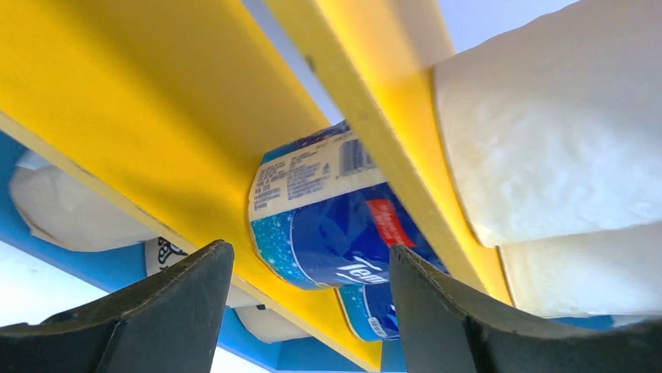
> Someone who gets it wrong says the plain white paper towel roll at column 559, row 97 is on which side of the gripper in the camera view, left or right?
Left
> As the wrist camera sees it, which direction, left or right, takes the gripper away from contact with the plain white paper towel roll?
Left
